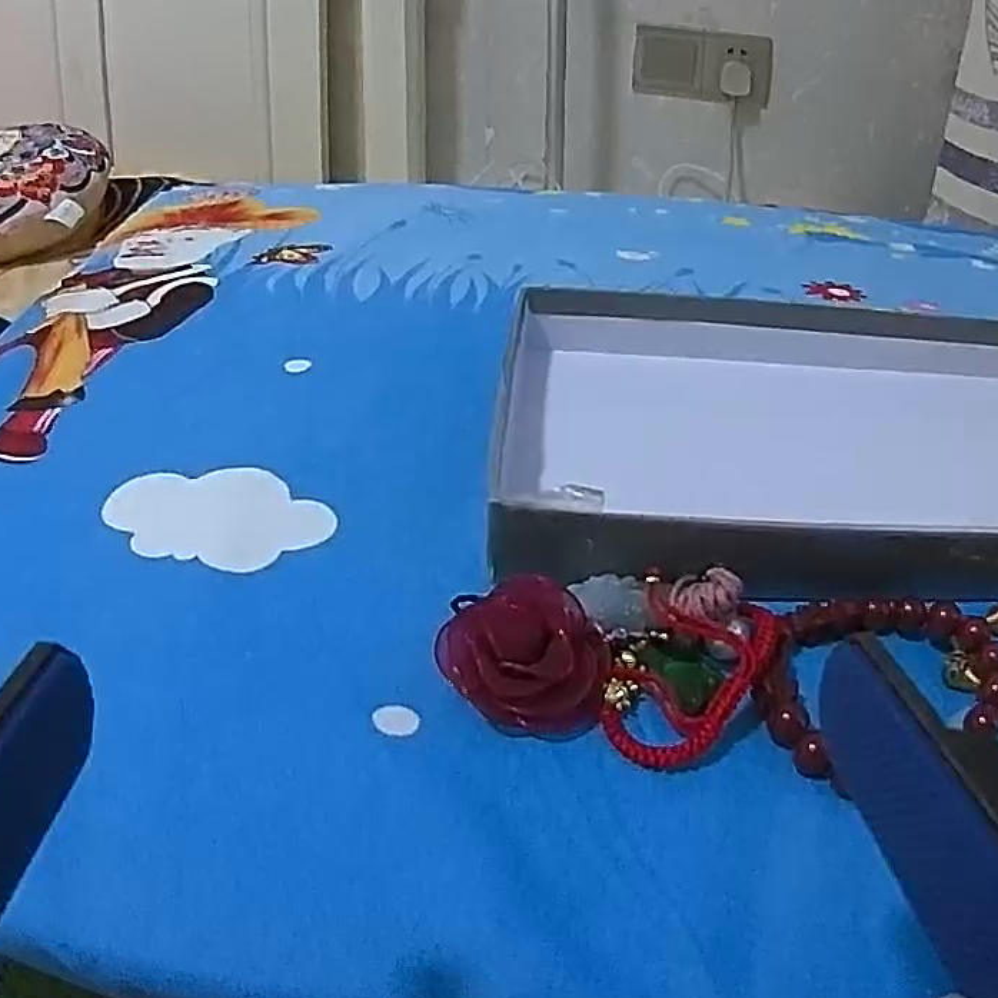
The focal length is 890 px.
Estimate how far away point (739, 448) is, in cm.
34.1
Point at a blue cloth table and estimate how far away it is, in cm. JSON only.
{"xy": [176, 635], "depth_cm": 25.4}
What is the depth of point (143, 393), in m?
0.39
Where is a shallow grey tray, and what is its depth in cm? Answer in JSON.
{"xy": [855, 538], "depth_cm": 24.9}
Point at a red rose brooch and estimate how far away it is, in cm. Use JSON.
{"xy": [531, 661], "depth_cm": 22.4}
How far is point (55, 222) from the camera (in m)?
0.80
